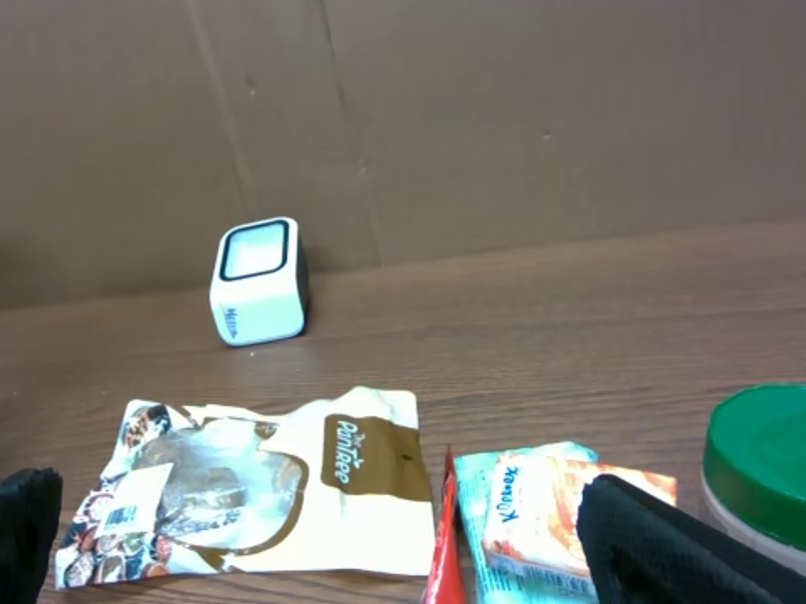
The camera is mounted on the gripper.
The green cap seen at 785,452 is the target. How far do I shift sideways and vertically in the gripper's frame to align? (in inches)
Right 6.6 inches; down 2.4 inches
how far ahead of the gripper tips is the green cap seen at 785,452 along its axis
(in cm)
About 8.4 centimeters
